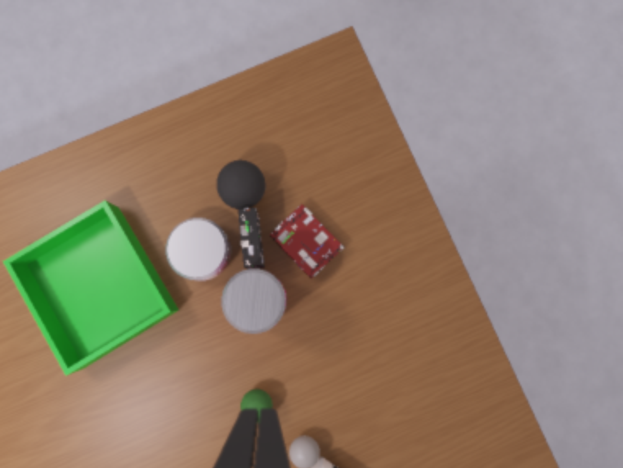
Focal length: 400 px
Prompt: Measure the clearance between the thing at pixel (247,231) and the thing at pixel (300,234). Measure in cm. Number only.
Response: 1.2

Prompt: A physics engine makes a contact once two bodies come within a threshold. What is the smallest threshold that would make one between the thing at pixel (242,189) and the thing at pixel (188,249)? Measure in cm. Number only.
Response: 2.9

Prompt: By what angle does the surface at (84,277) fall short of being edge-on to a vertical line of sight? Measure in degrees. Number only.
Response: 90

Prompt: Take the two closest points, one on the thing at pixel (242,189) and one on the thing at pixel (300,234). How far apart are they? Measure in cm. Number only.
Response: 4.2

